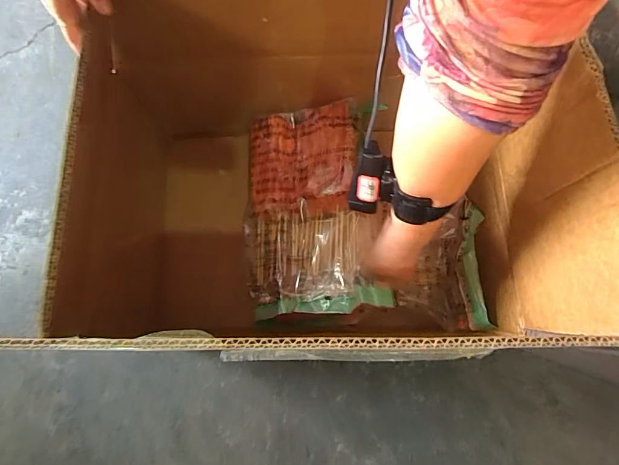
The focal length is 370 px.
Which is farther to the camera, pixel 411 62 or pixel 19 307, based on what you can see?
pixel 19 307

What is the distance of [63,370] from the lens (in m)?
0.650

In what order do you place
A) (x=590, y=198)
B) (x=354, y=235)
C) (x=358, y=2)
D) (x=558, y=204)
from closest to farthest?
1. (x=590, y=198)
2. (x=558, y=204)
3. (x=358, y=2)
4. (x=354, y=235)

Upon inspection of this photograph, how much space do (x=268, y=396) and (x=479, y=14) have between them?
0.599 metres

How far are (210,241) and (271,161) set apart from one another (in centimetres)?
30.6

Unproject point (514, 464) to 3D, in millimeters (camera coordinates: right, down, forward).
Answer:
(323, 363, 588)

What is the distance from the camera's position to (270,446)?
0.608 metres

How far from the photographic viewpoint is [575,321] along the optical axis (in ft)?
1.089

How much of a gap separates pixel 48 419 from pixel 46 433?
0.063 ft

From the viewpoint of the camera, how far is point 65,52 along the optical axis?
0.812 metres

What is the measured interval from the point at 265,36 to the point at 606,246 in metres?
0.440

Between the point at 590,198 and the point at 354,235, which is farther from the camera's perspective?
the point at 354,235

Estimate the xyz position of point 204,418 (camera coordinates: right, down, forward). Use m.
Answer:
(-0.171, 0.302, 0.619)

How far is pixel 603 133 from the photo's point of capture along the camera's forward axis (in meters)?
0.290

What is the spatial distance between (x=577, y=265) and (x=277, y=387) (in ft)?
1.567

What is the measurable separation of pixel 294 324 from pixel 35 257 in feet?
1.623

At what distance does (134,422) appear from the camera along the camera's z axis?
62.2 cm

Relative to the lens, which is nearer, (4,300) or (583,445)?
(583,445)

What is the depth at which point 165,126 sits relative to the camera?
68.9 cm

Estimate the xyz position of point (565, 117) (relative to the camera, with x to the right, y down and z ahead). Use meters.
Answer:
(0.232, -0.104, 0.329)

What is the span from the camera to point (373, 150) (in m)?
0.353

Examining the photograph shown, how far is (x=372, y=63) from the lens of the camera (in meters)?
0.504

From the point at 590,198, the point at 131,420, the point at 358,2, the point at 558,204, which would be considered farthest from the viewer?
the point at 131,420
